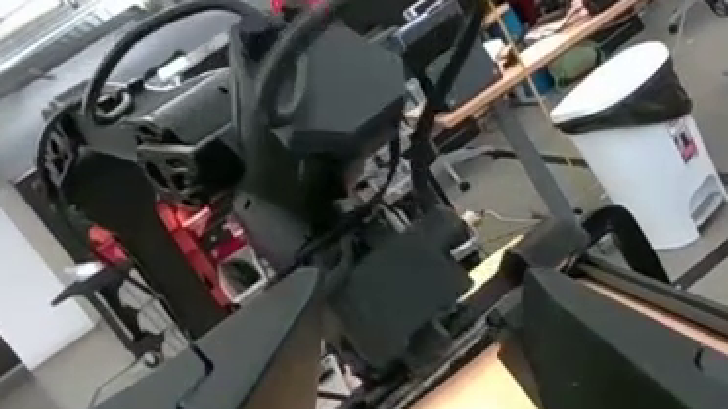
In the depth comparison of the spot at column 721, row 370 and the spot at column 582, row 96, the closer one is the spot at column 721, row 370.
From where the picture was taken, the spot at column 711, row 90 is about 3.07 m away.
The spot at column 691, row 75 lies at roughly 3.37 m from the camera.
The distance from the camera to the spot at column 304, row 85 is 0.25 m.
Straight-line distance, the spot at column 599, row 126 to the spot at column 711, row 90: 1.42 m.
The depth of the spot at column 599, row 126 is 2.04 m.
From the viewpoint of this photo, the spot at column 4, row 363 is 4.92 m away.
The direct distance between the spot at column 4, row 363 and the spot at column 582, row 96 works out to 4.77 m.
